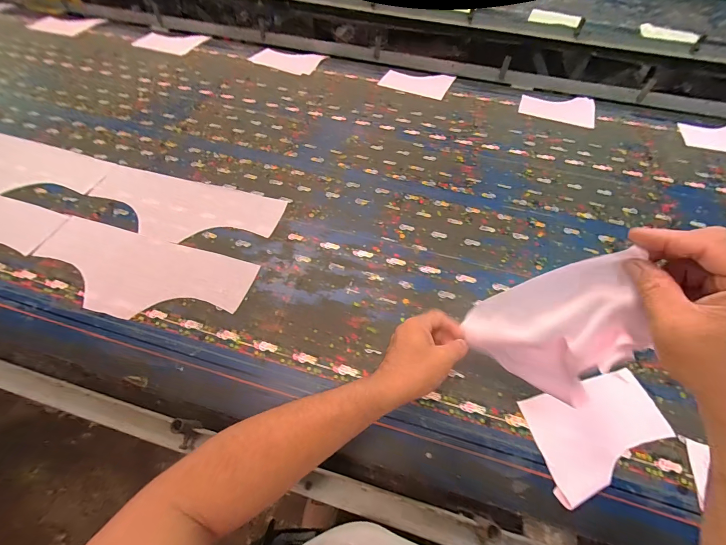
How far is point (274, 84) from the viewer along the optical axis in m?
1.130

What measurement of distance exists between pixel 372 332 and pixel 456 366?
0.164 meters

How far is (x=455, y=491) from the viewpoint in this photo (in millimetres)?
502

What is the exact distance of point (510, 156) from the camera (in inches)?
35.52

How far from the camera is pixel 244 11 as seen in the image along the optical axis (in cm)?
206.6

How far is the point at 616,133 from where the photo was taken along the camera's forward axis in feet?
3.157

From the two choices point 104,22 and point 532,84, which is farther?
point 104,22

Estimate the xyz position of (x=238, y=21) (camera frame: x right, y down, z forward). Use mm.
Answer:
(-868, -1744, 2187)

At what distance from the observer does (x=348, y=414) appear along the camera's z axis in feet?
1.135

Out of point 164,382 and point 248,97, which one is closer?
point 164,382

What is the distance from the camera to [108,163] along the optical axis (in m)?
0.865

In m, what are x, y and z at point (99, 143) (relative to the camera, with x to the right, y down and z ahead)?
(-0.787, -0.385, 0.940)

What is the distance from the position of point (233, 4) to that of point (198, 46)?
3.509ft

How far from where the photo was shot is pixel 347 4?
65.70 inches

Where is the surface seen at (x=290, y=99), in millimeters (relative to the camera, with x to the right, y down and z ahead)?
(-245, -579, 1057)

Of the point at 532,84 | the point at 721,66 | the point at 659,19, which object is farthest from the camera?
the point at 659,19

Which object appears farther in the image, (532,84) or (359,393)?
(532,84)

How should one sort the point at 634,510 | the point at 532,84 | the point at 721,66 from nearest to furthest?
1. the point at 634,510
2. the point at 532,84
3. the point at 721,66

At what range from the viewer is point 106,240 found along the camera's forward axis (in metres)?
0.712

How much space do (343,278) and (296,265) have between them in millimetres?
107

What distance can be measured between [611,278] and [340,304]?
44.9cm

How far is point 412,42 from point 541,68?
66.8 cm

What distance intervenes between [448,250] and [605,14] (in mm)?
1919
